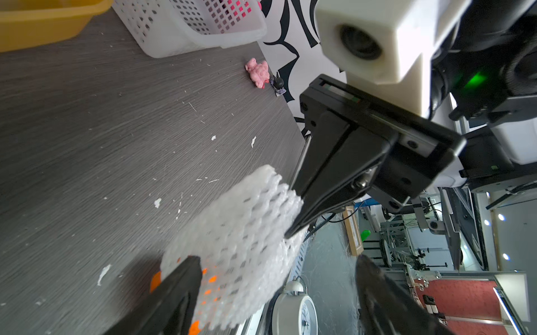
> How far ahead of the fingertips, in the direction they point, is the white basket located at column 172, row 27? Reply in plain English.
The approach-axis offset between the TCP and the white basket located at column 172, row 27 is 18.5 cm.
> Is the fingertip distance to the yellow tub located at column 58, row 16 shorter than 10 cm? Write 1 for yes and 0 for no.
0
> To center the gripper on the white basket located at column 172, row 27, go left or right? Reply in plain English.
With the gripper as reference, the white basket located at column 172, row 27 sits to the left.
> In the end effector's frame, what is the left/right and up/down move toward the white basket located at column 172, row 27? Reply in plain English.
The sideways and vertical offset from the gripper's axis to the white basket located at column 172, row 27 is 11.2 cm left and 11.9 cm up.
